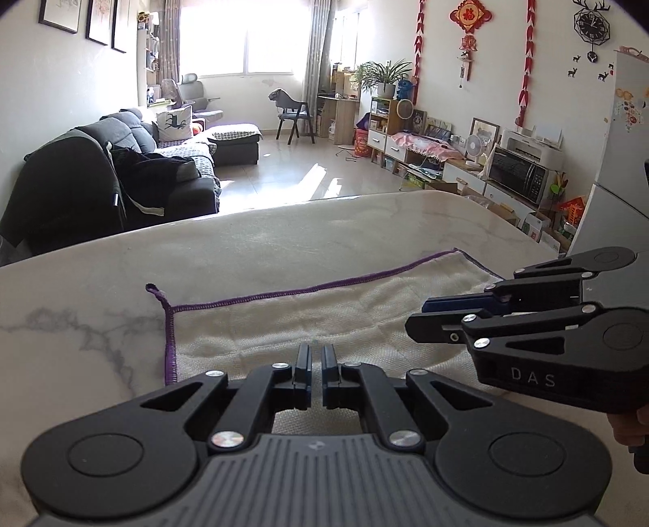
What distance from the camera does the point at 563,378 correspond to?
7.7 centimetres

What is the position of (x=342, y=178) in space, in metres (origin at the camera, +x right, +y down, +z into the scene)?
(0.267, -1.012, 2.887)

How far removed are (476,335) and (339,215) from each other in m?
0.269

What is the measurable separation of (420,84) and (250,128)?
1968 mm

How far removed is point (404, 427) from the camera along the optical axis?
6.2 cm

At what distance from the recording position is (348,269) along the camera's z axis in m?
0.281

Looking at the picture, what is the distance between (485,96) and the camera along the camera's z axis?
195.9 cm

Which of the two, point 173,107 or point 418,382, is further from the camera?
point 173,107

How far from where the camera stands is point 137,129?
1.912 meters

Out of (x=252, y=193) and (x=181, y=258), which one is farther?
(x=252, y=193)

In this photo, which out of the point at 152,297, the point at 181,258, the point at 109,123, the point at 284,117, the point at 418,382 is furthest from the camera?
the point at 284,117

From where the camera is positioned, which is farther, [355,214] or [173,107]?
[173,107]

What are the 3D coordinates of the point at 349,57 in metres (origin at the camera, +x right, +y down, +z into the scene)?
(0.538, -3.547, 3.844)

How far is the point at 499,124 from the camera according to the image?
6.330ft

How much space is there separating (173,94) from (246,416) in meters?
4.858

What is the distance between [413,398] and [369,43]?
464.3cm

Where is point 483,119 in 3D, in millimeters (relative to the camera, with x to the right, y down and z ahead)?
(1469, -1405, 2070)

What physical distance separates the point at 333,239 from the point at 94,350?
25.4cm

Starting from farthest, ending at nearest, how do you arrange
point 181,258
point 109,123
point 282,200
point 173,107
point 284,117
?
1. point 284,117
2. point 173,107
3. point 282,200
4. point 109,123
5. point 181,258

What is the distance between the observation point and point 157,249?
290 millimetres

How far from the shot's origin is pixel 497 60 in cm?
168.4

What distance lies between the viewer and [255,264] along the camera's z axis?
0.910 feet

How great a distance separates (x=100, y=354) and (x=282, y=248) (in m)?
0.198
